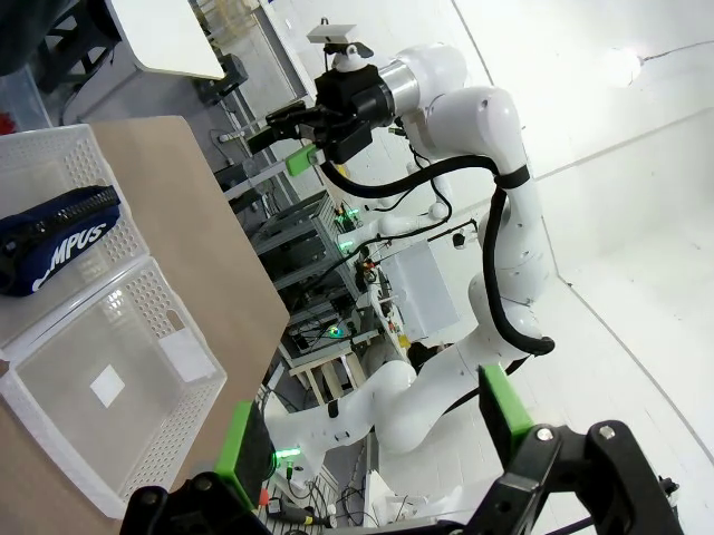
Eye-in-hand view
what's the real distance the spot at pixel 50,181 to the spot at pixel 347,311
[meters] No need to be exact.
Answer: 2.3 metres.
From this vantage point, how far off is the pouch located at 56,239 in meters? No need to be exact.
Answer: 0.3 metres.
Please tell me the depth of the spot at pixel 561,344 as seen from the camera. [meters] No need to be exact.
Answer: 2.6 metres.
